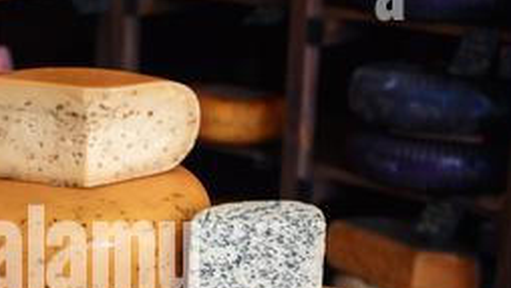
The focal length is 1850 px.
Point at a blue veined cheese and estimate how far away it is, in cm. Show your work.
Position in the image: (256, 260)
Opposite edges: (188, 274), (324, 244)
Size in the image = sqrt((324 - 188)**2 + (274 - 244)**2) = 139 px
True size ~ 12.2 cm
Depth = focal length * true size / size in the image = 1850 * 12.2 / 139 = 162.4 cm
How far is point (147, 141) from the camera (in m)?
1.671
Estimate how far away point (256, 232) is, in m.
1.607
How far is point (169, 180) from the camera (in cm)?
168.8
